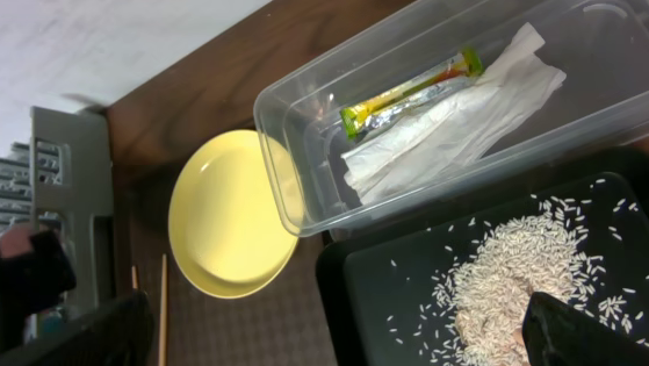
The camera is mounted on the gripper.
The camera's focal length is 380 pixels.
Input: If I'm looking through this camera, how far away is the spot at pixel x=49, y=208?
A: 8.8 inches B: 18.3 inches
Output: B
Input: what is distance between the spot at pixel x=302, y=308 and the spot at pixel x=568, y=169
A: 1.4 inches B: 10.7 inches C: 5.5 inches D: 2.8 inches
Output: B
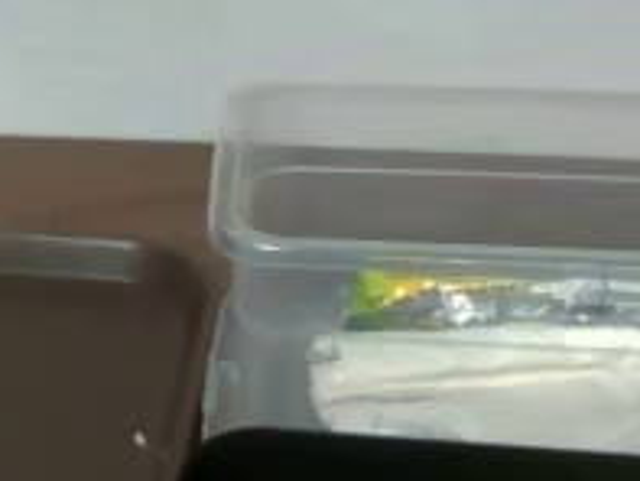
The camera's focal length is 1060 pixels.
Input: If I'm looking through this camera, how far away is the spot at pixel x=589, y=365?
A: 8.9 inches B: 15.6 inches
Output: B
Input: what is distance between the spot at pixel x=147, y=255 and the spot at pixel x=635, y=157
A: 30.7 inches B: 4.3 inches C: 8.3 inches D: 16.0 inches
Output: C
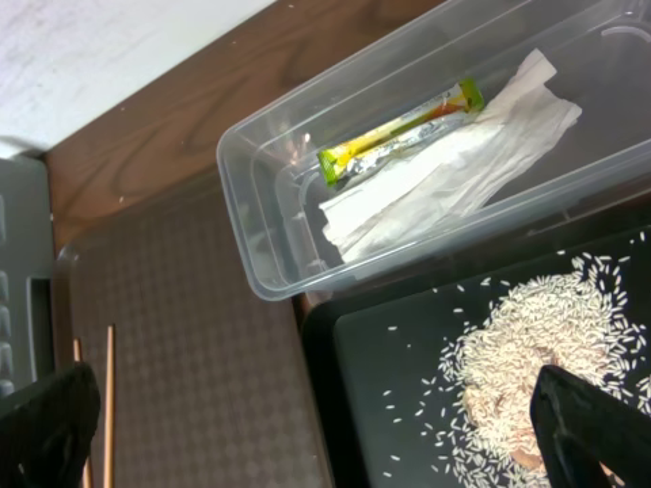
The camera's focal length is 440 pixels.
Input: If I'm looking through this camera, how far away is the spot at pixel x=46, y=437?
A: 5.9 inches B: 2.8 inches
Output: B
Input: what is distance between the spot at pixel x=137, y=182 and the spot at pixel x=586, y=236
A: 17.2 inches B: 11.0 inches C: 7.0 inches
Output: A
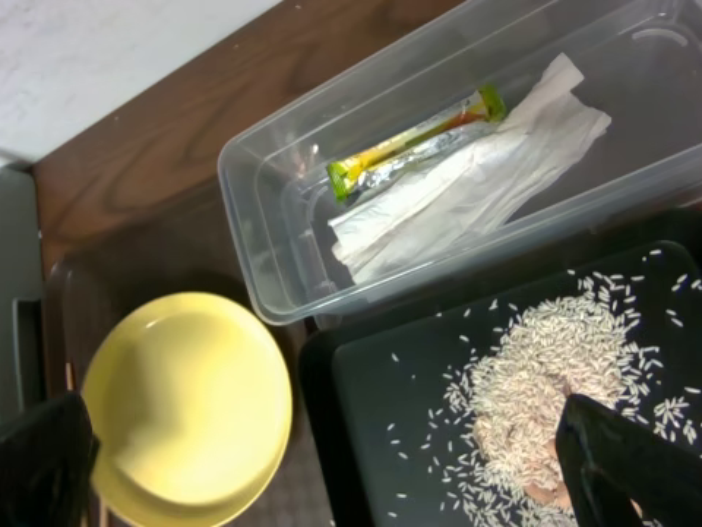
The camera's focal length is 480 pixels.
Input: If I'm looking through this camera, how far away is the spot at pixel x=378, y=242?
A: 13.9 inches B: 6.3 inches
Output: A
Input: what is distance between the spot at pixel x=378, y=242 and the spot at pixel x=594, y=195
A: 1.4 inches B: 2.8 inches C: 5.7 inches
Output: C
